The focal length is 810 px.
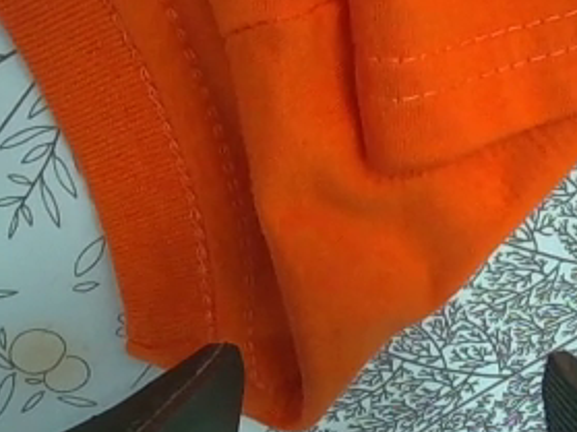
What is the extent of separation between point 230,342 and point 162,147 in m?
0.041

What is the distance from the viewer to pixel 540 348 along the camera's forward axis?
19.1 cm

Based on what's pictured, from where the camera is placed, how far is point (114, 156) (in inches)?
5.89

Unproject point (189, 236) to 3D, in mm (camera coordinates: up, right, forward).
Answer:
(-4, -18, 155)

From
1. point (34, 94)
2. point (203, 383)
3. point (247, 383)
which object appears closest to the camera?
point (203, 383)

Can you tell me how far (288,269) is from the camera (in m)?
0.140

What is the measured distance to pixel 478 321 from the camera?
0.604ft

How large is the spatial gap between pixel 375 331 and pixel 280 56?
0.177ft

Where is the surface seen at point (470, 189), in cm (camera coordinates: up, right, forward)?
(0.5, 3.3, 14.5)

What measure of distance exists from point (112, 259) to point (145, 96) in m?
0.033

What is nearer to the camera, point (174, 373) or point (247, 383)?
point (174, 373)

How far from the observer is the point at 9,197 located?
0.497 ft

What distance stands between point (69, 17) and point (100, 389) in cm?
7.3

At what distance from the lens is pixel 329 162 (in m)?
0.136

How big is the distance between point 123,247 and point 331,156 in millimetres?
46

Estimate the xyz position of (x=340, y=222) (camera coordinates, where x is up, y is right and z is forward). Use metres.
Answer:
(-0.001, 0.009, 0.141)

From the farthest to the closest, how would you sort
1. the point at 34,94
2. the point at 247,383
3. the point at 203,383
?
the point at 247,383
the point at 34,94
the point at 203,383

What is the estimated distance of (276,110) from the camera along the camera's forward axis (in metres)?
0.131

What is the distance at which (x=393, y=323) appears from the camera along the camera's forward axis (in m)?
0.152

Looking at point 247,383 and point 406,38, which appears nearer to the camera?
point 406,38

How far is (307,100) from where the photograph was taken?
13.1 cm
